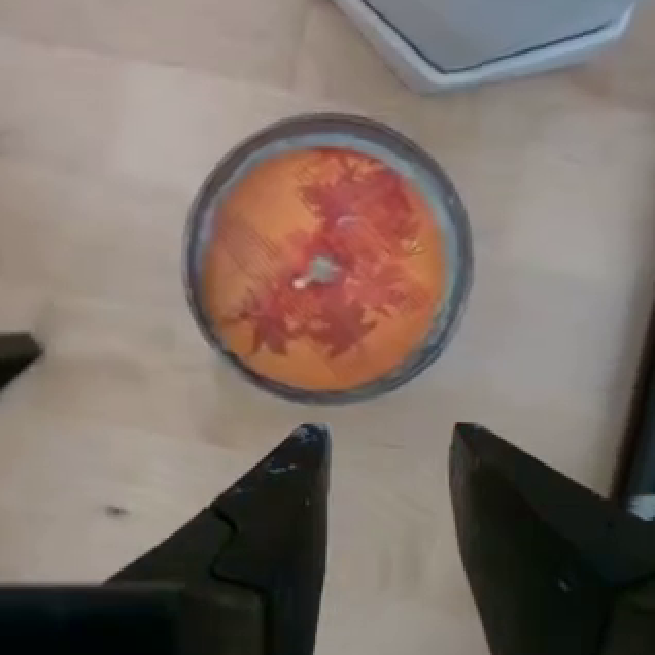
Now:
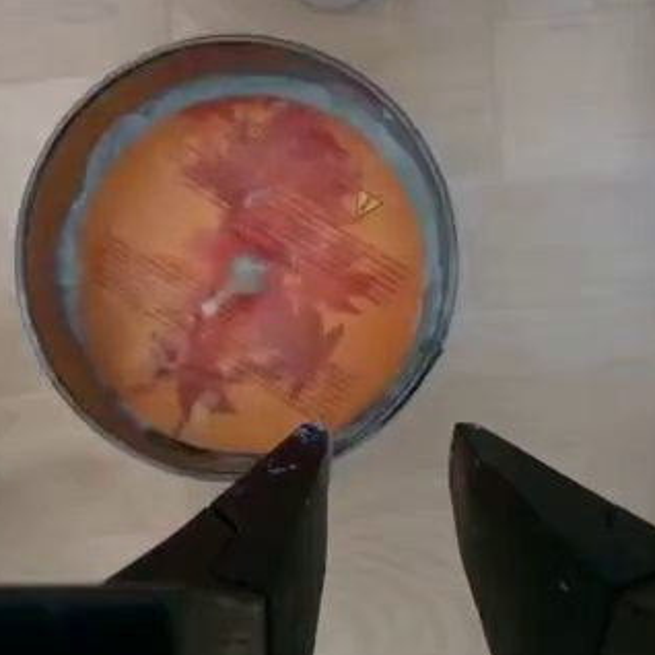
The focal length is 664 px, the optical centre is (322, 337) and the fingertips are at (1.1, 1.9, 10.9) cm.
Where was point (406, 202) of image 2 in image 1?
[442, 255]
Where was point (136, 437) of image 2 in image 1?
[219, 351]
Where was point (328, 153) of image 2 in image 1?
[401, 208]
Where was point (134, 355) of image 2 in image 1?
[231, 298]
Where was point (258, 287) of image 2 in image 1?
[328, 279]
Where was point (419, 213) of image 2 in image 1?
[448, 265]
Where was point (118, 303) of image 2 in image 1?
[229, 261]
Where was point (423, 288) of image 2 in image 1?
[435, 313]
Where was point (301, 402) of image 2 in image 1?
[334, 363]
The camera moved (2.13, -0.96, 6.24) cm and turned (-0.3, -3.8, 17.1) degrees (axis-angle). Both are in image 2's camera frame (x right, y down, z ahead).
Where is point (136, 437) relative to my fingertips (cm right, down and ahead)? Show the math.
In image 1: (219, 351)
Lens distortion: small
With the camera's turn undone = (219, 351) rotated by (0.3, 3.8, -17.1) degrees = (271, 370)
Parallax in x = 271 − 136 = 135 px
Pixels from centre = 271 − 322 = -51 px
Depth = (focal length × move right − pixels from centre × move ahead) ÷ parallax = (664 × 2.13 − (-51) × 6.24) ÷ 135 = (1414.32 − (-318.24)) ÷ 135 = 1732.56 ÷ 135 = 12.8 cm
Right of the camera = (x − centre x) × depth ÷ focal length = (136 − 322) × 12.8 ÷ 664 = -3.6 cm
Down from the camera = (y − centre y) × depth ÷ focal length = (437 − 337) × 12.8 ÷ 664 = 1.9 cm
From the fingertips = (right, down, depth) − fingertips = (-3.6, 1.9, 12.8) − (1.1, 1.9, 10.9) = (-4.7, 0.0, 1.9) cm
If I closed now, would that point be between the fingertips? no
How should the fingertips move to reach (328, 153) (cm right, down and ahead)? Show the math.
In image 1: (401, 208)
Lens distortion: small
With the camera's turn undone = (401, 208) rotated by (0.3, 3.8, -17.1) degrees = (403, 179)
Parallax in x = 403 − 328 = 75 px
Pixels from centre = 403 − 322 = 81 px
Depth = (focal length × move right − pixels from centre × move ahead) ÷ parallax = (664 × 2.13 − 81 × 6.24) ÷ 75 = (1414.32 − 505.44) ÷ 75 = 908.88 ÷ 75 = 12.1 cm
Right of the camera = (x − centre x) × depth ÷ focal length = (328 − 322) × 12.1 ÷ 664 = 0.1 cm
Down from the camera = (y − centre y) × depth ÷ focal length = (153 − 337) × 12.1 ÷ 664 = -3.4 cm
From the fingertips = (right, down, depth) − fingertips = (0.1, -3.4, 12.1) − (1.1, 1.9, 10.9) = (-1.0, -5.3, 1.2) cm
If I closed now, would that point be between the fingertips? no
